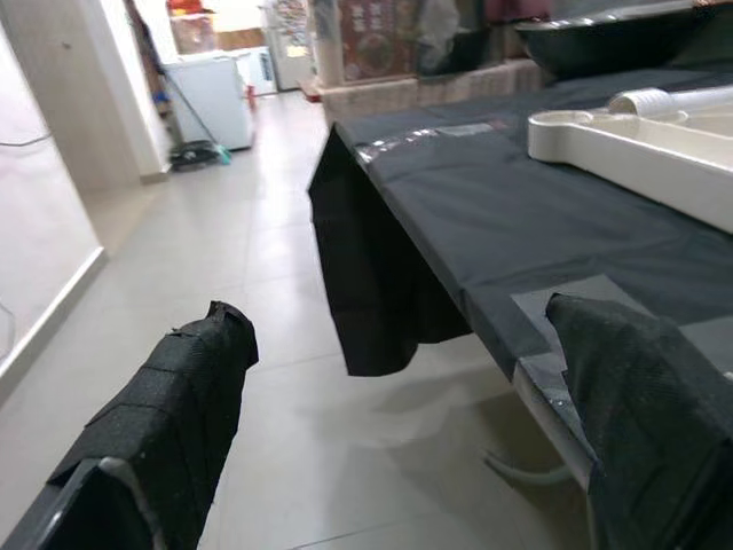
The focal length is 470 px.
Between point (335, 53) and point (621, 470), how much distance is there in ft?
3.851

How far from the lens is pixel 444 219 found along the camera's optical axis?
34.6cm

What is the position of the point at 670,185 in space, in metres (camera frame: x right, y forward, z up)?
(0.198, 0.315, 0.061)

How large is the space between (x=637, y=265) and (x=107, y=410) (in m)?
0.268

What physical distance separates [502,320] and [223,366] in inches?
6.65

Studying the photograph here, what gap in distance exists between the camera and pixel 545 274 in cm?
26.2

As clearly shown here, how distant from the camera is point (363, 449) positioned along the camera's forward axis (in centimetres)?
102.3

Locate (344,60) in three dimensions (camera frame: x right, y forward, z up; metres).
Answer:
(-0.075, 1.100, 0.507)

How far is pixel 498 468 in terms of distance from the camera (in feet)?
3.043

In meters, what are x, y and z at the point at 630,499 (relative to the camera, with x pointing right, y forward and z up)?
(0.040, 0.074, -0.035)

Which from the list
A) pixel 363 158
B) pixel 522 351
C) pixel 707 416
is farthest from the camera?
pixel 363 158

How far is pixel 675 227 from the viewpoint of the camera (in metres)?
0.297

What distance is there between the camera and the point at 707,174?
0.938 ft

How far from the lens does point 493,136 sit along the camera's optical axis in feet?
1.724

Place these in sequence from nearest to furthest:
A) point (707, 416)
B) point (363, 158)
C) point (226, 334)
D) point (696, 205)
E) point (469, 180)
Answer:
1. point (707, 416)
2. point (226, 334)
3. point (696, 205)
4. point (469, 180)
5. point (363, 158)

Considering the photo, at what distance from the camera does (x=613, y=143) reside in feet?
1.195

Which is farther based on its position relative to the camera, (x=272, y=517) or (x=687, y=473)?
(x=272, y=517)

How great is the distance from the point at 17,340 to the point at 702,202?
175.1 cm

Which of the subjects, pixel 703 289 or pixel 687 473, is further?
pixel 703 289

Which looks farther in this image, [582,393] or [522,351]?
[522,351]

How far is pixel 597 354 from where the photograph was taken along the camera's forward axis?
0.279ft

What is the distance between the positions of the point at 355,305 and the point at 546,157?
52.7cm

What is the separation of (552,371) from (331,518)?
0.832 metres
